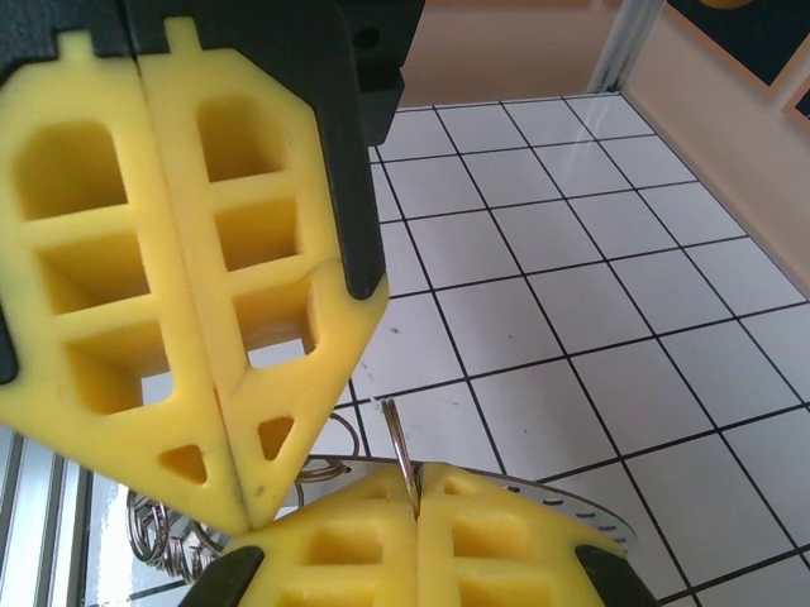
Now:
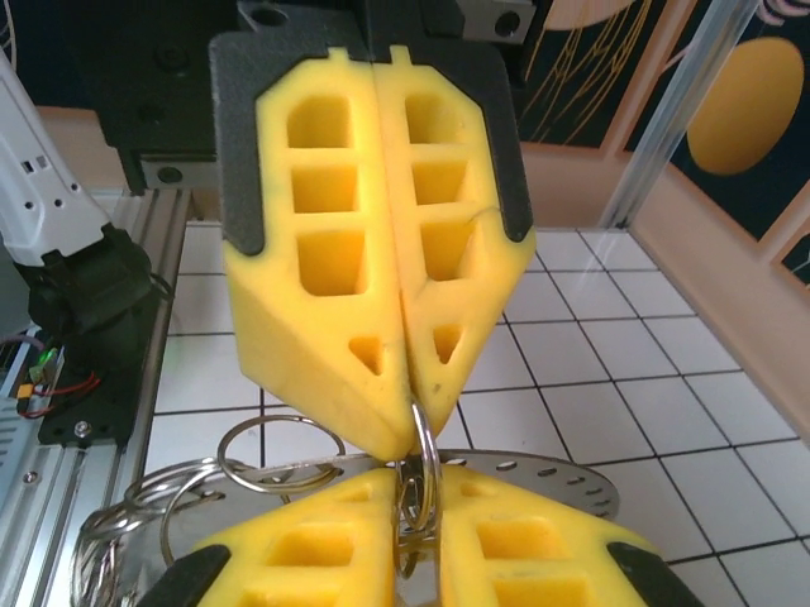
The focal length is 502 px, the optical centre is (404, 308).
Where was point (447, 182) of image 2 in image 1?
moved
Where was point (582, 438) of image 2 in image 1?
[575, 325]
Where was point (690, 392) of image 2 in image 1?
[691, 265]
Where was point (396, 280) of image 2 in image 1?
moved
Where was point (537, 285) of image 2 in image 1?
[519, 164]
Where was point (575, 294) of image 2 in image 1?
[563, 170]
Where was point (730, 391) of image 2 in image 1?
[735, 259]
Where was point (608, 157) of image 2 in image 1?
[594, 4]
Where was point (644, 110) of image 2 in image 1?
out of view
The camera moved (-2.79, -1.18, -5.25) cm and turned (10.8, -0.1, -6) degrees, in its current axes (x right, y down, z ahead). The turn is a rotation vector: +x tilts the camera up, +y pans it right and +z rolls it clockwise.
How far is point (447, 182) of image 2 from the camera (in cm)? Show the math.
In image 1: it moved, so can't triangulate
Depth by eye ~ 8.7 cm
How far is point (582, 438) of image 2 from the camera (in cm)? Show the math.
In image 1: (575, 325)
Lens distortion: small
Without the rotation = (575, 325) rotated by (-10.8, 0.1, 6) degrees = (573, 440)
Shift in x = 573 - 582 = -9 px, too small to triangulate
Depth by eye ~ 52.7 cm
